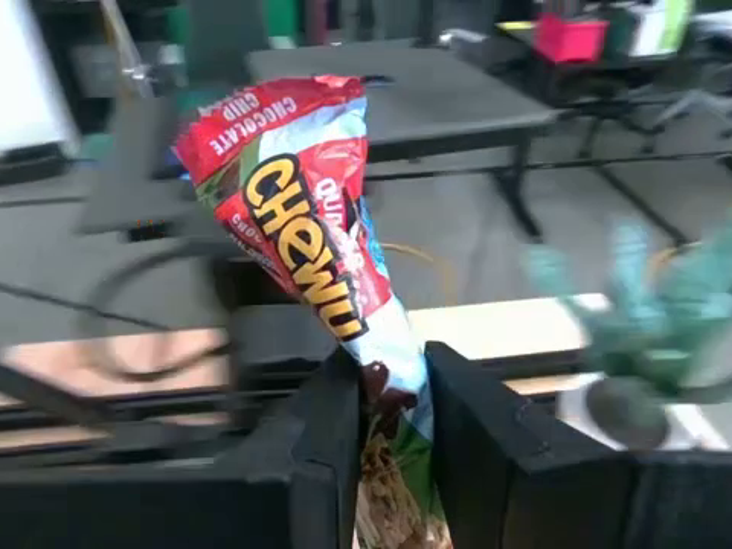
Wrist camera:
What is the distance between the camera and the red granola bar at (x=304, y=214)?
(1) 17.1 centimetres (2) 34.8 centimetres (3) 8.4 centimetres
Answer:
(3) 8.4 centimetres
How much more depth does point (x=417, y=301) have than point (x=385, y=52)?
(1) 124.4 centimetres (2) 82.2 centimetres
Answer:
(2) 82.2 centimetres
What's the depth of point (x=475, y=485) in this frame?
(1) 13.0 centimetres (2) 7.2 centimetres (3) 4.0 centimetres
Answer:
(2) 7.2 centimetres
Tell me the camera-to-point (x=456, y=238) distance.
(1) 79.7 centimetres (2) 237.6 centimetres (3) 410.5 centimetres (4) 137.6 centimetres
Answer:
(2) 237.6 centimetres
